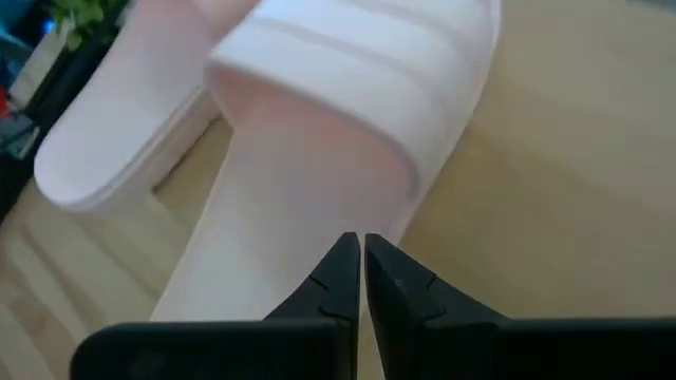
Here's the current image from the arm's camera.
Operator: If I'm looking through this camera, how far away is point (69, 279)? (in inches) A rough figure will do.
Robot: 16
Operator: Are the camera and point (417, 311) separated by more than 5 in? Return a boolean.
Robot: false
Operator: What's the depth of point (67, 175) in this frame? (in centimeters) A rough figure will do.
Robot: 19
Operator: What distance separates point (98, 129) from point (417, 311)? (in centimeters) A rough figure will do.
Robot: 20
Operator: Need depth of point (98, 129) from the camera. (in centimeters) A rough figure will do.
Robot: 19
